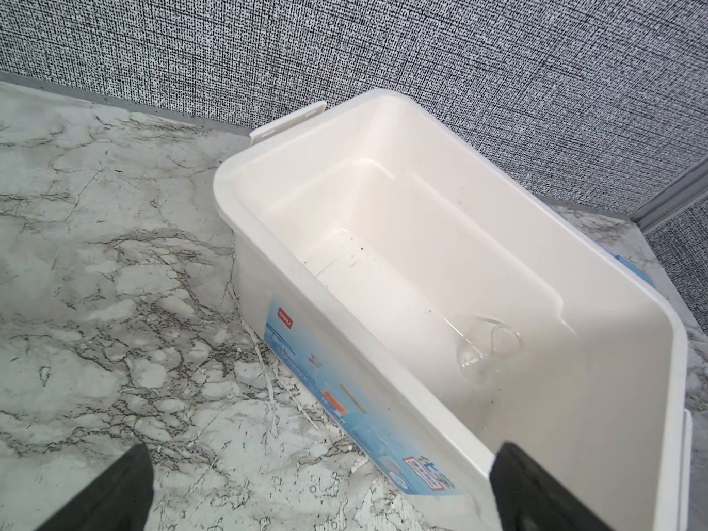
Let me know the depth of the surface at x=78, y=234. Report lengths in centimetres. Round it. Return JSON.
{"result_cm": 34}
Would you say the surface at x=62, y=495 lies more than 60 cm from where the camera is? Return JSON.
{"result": false}
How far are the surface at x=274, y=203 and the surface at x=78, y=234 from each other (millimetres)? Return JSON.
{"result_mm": 227}
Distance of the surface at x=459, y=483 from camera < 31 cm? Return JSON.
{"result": true}
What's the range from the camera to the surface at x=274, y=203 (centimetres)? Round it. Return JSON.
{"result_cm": 29}
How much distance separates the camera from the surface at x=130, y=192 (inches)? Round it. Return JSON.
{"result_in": 15}
